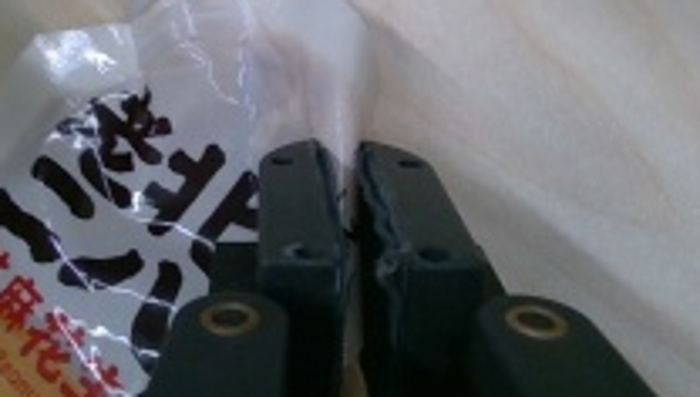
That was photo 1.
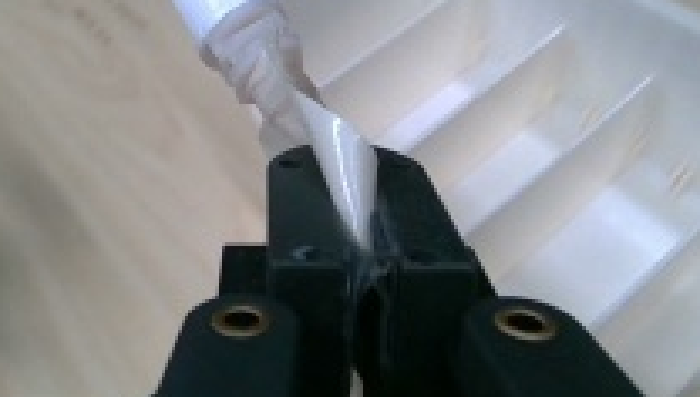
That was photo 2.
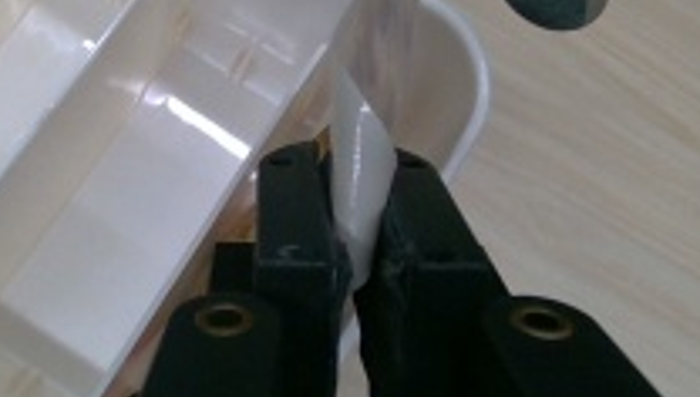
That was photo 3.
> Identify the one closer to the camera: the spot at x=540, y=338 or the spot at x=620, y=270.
spot at x=540, y=338
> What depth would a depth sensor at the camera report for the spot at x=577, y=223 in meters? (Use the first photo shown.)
0.12
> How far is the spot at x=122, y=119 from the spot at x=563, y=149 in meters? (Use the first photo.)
0.07
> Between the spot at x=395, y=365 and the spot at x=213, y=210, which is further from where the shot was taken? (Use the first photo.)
spot at x=213, y=210
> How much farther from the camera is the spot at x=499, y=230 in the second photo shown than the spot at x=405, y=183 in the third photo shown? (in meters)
0.22
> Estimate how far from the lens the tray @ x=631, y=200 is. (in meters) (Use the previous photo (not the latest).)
0.37
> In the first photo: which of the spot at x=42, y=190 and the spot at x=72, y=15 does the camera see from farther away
spot at x=72, y=15
